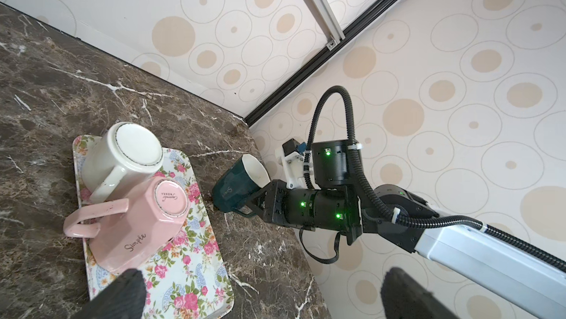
Input: Which way, right or left in the camera's view, would the white mug at (126, 158) move if kicked on the side turned away from the dark teal mug at (244, 178)?
Output: Right
Input: If the dark teal mug at (244, 178) is tapped gently on its left side as the camera sees it, so it shifts a bit, are the white mug at (126, 158) and the dark teal mug at (244, 178) closer together or further apart afterwards?
Output: Further apart
Input: To place a caption next to the pink mug at (143, 219) inside the gap between the pink mug at (143, 219) and the gripper, should it sit to the right or left of the pink mug at (143, 219)?
Output: Right
Input: Suppose scene points in front of the lens get negative z values. Which object's z is the maximum of the two, the pink mug at (143, 219) or the dark teal mug at (244, 178)?
Output: The pink mug
